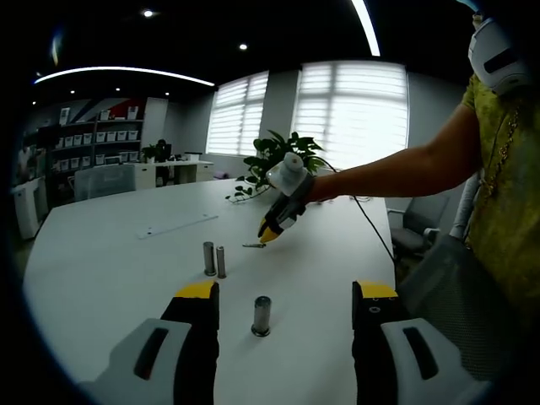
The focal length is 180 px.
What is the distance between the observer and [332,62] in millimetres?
2062

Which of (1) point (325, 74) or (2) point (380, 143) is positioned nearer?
(2) point (380, 143)

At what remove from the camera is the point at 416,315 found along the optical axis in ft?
0.643

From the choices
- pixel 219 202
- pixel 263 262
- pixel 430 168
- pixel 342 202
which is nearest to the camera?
pixel 430 168

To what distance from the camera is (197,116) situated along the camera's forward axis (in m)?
3.979

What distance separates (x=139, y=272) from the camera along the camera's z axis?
24.1 centimetres

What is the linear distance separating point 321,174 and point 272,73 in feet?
6.873

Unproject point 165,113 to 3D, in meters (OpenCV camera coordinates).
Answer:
(-3.437, -2.692, 3.856)

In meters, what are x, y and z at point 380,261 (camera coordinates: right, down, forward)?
(0.262, 0.151, 0.411)

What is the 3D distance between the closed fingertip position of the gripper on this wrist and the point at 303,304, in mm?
183

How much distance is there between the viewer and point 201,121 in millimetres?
3887

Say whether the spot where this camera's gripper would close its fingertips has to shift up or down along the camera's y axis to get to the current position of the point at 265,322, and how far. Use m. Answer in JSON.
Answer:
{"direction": "down", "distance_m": 0.089}

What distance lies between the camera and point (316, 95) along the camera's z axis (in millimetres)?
2315

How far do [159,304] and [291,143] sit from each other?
2.911 ft

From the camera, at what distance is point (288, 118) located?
2590mm

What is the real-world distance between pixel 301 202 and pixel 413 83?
267.6 centimetres

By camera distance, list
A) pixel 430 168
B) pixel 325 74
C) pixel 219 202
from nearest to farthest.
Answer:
1. pixel 430 168
2. pixel 219 202
3. pixel 325 74

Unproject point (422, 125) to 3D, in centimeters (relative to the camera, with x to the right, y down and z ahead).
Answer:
(178.1, -103.0, 159.5)

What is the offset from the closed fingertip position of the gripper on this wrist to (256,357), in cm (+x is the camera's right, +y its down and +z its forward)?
(-3.6, 12.6, 4.1)

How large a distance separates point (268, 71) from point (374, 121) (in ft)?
7.183

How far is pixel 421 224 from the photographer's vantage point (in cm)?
139.0

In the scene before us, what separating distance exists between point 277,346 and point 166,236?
1.259 ft

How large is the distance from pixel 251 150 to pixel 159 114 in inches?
133.38

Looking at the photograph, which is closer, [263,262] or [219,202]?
[263,262]

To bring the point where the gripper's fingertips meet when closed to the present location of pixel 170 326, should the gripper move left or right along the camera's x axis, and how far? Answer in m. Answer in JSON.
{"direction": "left", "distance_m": 0.052}

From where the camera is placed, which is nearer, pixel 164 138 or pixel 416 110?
pixel 416 110

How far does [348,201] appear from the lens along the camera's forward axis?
3.792ft
